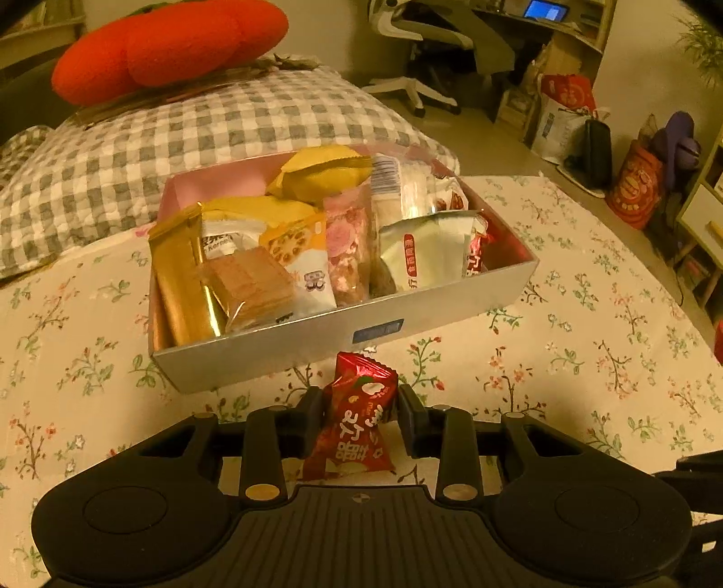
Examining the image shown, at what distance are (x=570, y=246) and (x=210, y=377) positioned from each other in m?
0.37

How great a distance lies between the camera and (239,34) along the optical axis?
0.28m

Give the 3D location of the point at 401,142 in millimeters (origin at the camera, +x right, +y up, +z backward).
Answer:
(44, 191, -344)

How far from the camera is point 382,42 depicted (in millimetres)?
1677

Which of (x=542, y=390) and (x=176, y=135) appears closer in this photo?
(x=542, y=390)

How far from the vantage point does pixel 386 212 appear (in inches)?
8.22

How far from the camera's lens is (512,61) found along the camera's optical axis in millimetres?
1240

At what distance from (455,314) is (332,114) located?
25.2cm

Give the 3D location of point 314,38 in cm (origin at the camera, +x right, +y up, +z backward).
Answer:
(-29.3, 167.4, -154.7)

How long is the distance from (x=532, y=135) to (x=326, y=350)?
1799 millimetres

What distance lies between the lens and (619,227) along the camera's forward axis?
1093 mm

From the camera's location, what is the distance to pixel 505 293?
22.9cm

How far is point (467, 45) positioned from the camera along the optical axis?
3.898ft

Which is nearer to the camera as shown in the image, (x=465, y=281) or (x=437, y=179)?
(x=465, y=281)

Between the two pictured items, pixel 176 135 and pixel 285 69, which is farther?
pixel 285 69

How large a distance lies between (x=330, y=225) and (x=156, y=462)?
0.594 ft

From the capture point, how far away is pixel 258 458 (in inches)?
2.81
